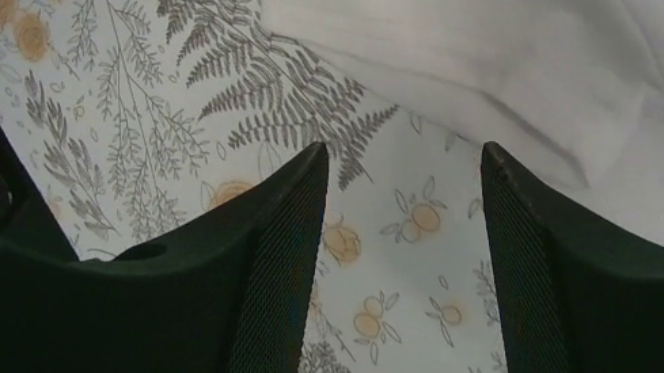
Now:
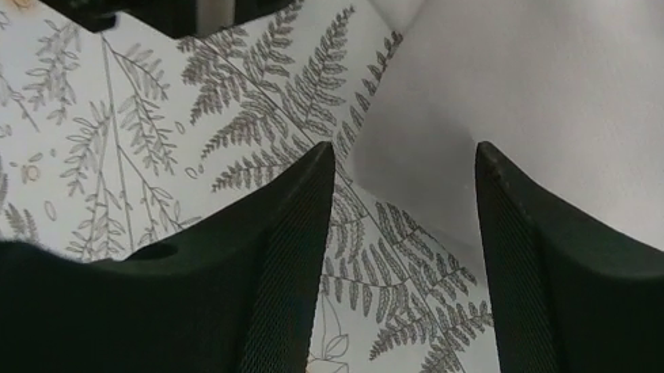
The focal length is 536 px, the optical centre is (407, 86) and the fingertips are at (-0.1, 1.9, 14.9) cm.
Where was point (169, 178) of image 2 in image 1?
[160, 87]
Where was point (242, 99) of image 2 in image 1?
[194, 16]
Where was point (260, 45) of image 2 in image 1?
out of view
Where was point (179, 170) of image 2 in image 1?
[165, 78]
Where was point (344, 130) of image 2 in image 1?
[256, 14]
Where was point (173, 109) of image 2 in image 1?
[155, 37]
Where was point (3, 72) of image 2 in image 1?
[54, 46]
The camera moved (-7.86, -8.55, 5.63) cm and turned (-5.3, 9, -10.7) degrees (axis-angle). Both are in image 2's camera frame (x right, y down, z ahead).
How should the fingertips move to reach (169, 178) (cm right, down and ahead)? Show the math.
Same point in image 1: (160, 87)
Lens distortion: small
With the camera's turn undone = (160, 87) rotated by (5.3, -9, 10.7) degrees = (56, -24)
Disparity in y = -24 - 178 = -202 px
Pixels from centre = -24 - 86 = -110 px
Depth = (focal length · move down - pixels from centre · move ahead) / disparity = (536 · (-8.55) - (-110) · 5.63) / (-202) = (-4582.8 - (-619.3)) / (-202) = -3963.5 / (-202) = 19.6 cm
Right of the camera = (x - centre x) · depth / focal length = (169 - 407) · 19.6 / 536 = -8.7 cm
Down from the camera = (y - centre y) · depth / focal length = (178 - 86) · 19.6 / 536 = 3.4 cm
Offset = (right, down, depth) - fingertips = (-8.7, 3.4, 19.6) - (-0.1, 1.9, 14.9) = (-8.6, 1.5, 4.7) cm
Between the fingers? no
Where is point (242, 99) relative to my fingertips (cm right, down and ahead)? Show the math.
Same point in image 1: (194, 16)
Lens distortion: small
With the camera's turn undone = (194, 16) rotated by (5.3, -9, 10.7) degrees = (108, -94)
Disparity in y = -94 - 99 = -193 px
Pixels from centre = -94 - 86 = -180 px
Depth = (focal length · move down - pixels from centre · move ahead) / disparity = (536 · (-8.55) - (-180) · 5.63) / (-193) = (-4582.8 - (-1013.4)) / (-193) = -3569.4 / (-193) = 18.5 cm
Right of the camera = (x - centre x) · depth / focal length = (242 - 407) · 18.5 / 536 = -5.7 cm
Down from the camera = (y - centre y) · depth / focal length = (99 - 86) · 18.5 / 536 = 0.4 cm
Offset = (right, down, depth) - fingertips = (-5.7, 0.4, 18.5) - (-0.1, 1.9, 14.9) = (-5.6, -1.5, 3.6) cm
Between the fingers? no
